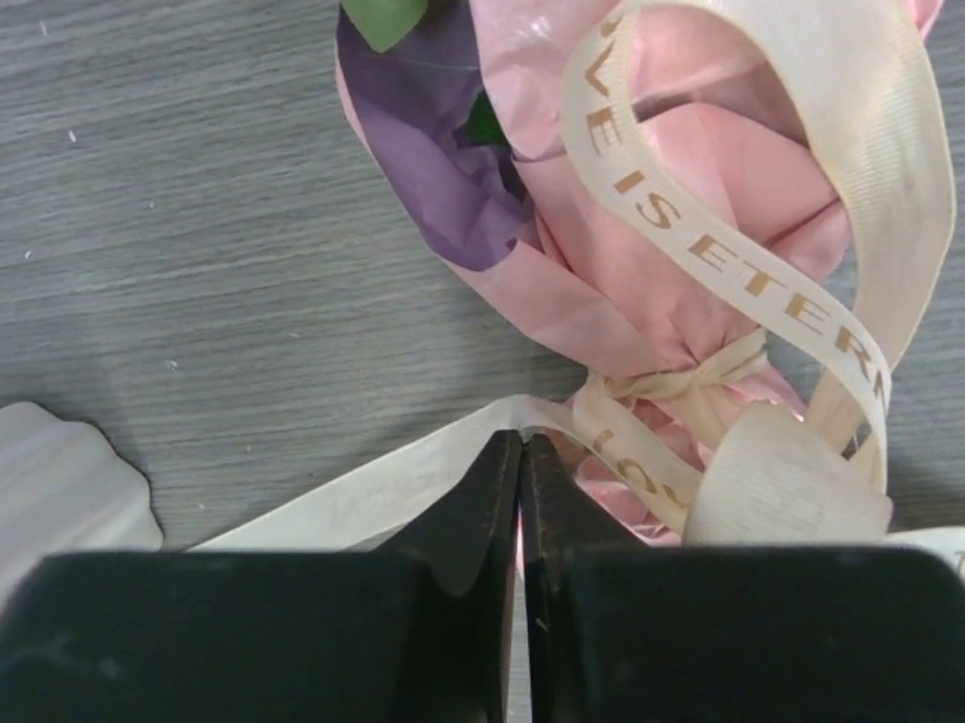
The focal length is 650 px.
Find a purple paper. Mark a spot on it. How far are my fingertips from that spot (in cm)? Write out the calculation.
Where the fingertips would meet: pixel (517, 448), depth ~ 14.9 cm
Purple paper: pixel (416, 86), depth ~ 13.0 cm
Ahead = object depth - fingertip depth = 13.0 - 14.9 = -1.9 cm
Right of the fingertips ~ -2.0 cm
Down from the fingertips ~ -7.5 cm
Distance = sqrt(ahead**2 + right**2 + down**2) = sqrt((-1.9)**2 + (-2.0)**2 + (-7.5)**2) = 8.0 cm
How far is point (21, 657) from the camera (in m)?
0.03
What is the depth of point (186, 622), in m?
0.03
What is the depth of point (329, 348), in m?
0.20
